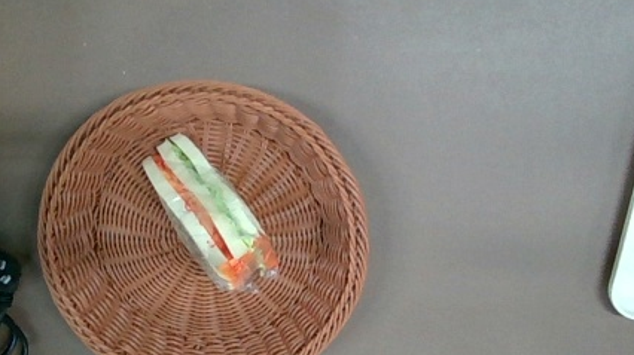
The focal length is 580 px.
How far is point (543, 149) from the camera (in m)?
0.524
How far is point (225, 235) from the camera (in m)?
0.438
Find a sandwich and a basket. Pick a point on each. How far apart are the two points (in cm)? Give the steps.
Sandwich: at (213, 219), depth: about 44.9 cm
Basket: at (103, 315), depth: about 55.9 cm
Offset across the image: about 14.4 cm
Depth offset = 55.9 - 44.9 = 11.0 cm
Total distance = sqrt(offset across the image^2 + depth offset^2) = sqrt(14.4^2 + 11.0^2) = 18.1 cm
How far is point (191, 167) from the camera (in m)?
0.491
